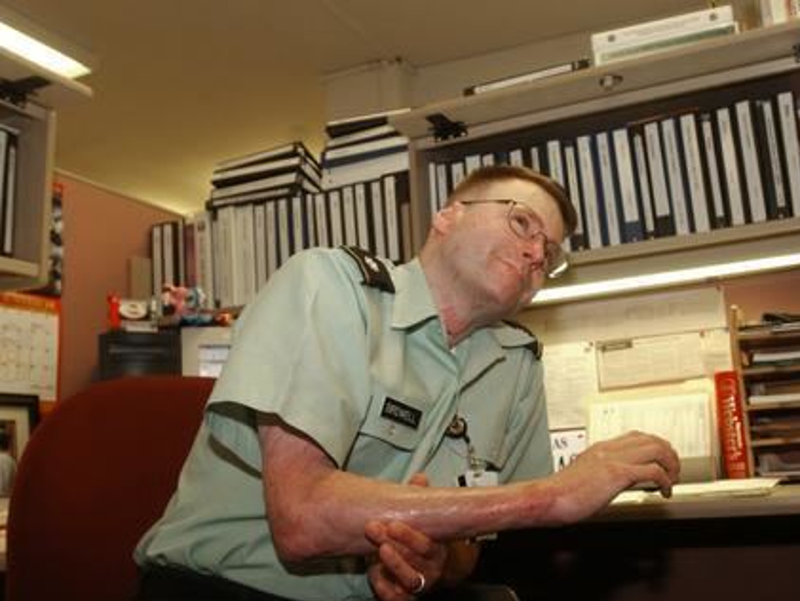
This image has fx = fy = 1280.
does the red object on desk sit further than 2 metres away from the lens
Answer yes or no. Yes
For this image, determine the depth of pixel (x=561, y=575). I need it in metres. 2.97 metres
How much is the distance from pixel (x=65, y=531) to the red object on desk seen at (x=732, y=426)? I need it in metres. 1.41 metres
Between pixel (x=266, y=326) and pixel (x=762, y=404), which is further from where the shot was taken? Pixel (x=762, y=404)
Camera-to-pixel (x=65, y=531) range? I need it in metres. 2.40 metres
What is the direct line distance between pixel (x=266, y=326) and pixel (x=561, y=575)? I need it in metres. 1.14 metres
